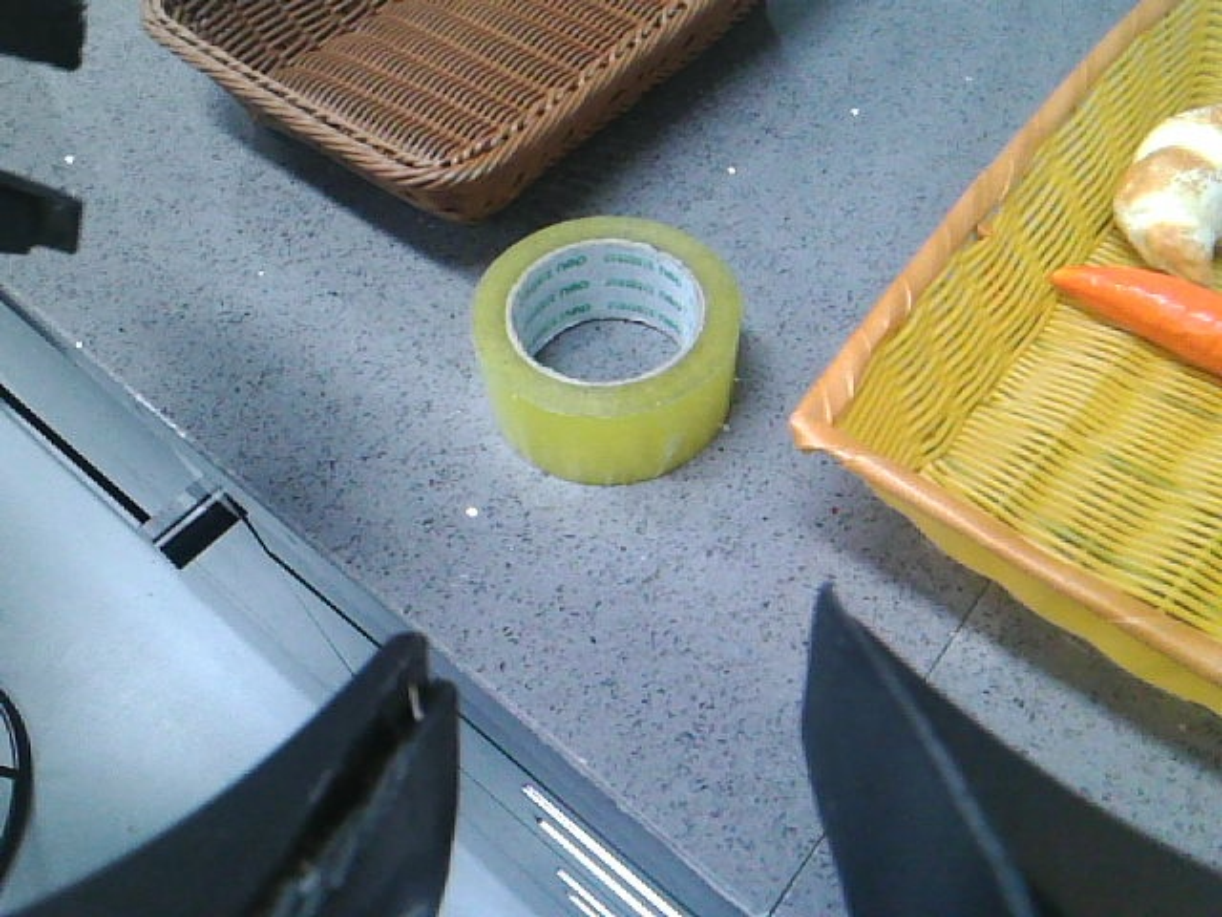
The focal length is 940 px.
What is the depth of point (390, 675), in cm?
9.8
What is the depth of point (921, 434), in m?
0.360
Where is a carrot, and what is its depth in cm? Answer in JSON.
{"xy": [1169, 310], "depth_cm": 38.8}
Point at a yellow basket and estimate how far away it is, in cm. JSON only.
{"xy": [1045, 444], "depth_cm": 37.5}
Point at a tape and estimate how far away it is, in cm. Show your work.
Pixel: (596, 268)
Edges: (608, 218), (608, 484)
Span in pixels = 484 - 218 = 266 px
Real span ≈ 11.7 cm
Depth = focal length × real span / span in pixels = 940 × 11.7 / 266 = 41.3 cm
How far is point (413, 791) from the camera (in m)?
0.097
